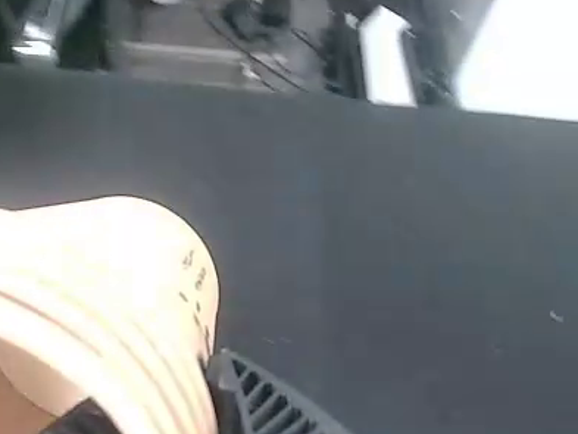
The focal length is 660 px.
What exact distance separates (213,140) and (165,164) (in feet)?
0.120

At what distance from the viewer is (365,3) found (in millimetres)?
1407

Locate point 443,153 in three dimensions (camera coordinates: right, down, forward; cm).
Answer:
(10.5, -4.3, 45.9)

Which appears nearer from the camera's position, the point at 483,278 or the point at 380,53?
the point at 483,278

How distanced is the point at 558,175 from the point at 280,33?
988mm

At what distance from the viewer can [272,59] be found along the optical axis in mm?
1333

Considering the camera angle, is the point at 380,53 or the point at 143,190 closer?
the point at 143,190

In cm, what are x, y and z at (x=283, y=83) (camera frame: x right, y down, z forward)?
(-1.2, -25.9, 130.9)

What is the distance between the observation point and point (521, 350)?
0.396 metres

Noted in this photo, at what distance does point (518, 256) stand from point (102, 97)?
29.0 cm

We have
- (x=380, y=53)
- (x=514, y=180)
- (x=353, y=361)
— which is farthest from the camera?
(x=380, y=53)

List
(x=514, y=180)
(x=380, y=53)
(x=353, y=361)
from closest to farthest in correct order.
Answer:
(x=353, y=361) → (x=514, y=180) → (x=380, y=53)

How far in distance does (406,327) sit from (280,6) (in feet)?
3.693

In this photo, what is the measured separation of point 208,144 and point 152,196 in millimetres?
53

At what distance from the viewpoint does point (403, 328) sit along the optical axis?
39.3cm

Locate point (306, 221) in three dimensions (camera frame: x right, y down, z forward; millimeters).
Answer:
(11, 3, 419)

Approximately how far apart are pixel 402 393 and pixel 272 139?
0.185m

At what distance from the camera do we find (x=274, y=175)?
0.432m

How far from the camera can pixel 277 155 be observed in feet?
1.445

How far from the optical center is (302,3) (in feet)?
4.632

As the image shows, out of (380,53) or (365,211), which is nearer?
(365,211)

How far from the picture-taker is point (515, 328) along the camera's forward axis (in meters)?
0.402

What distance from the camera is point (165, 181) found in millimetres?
421
